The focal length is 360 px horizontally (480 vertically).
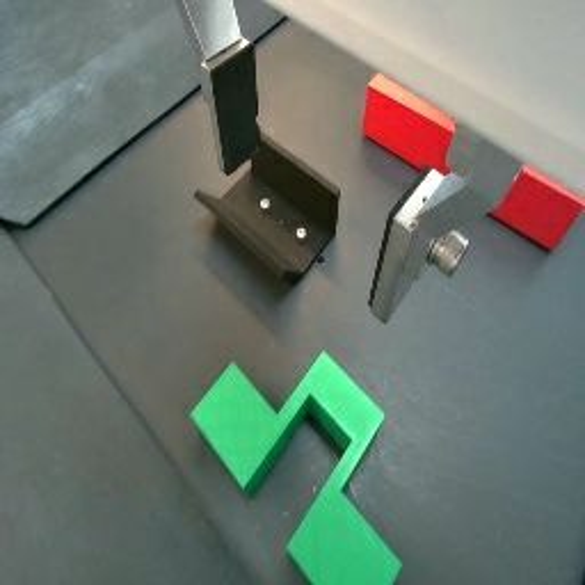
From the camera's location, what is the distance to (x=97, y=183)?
16.88 inches

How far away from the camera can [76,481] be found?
23.3cm

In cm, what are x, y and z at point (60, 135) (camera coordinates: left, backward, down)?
(26.3, -41.2, -13.7)

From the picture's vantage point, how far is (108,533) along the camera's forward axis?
0.219 metres

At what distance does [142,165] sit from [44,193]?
110mm

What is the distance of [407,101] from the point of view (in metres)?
0.388

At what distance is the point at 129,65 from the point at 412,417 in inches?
17.77

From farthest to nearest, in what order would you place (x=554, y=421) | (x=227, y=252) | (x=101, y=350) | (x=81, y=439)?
(x=227, y=252)
(x=101, y=350)
(x=554, y=421)
(x=81, y=439)

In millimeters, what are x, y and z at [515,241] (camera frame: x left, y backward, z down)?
(-240, -370, -40)

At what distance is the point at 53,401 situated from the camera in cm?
26.7

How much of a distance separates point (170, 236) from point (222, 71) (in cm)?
25.9

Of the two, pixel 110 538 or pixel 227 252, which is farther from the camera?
pixel 227 252

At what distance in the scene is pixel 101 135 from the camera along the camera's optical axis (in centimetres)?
43.3

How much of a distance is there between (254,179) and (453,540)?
1.055 ft

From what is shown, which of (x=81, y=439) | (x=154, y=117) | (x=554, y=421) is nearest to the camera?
(x=81, y=439)

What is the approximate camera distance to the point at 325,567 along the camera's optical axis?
227 mm

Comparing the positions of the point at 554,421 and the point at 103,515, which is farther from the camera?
the point at 554,421

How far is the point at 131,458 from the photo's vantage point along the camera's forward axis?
266 mm

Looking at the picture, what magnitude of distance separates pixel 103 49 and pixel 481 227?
47.1cm

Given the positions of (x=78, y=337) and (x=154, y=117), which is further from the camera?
(x=154, y=117)

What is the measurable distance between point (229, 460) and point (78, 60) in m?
0.400

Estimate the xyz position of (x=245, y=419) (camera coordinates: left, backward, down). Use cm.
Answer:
(3.1, -27.0, 7.2)

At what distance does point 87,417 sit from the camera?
0.893 ft
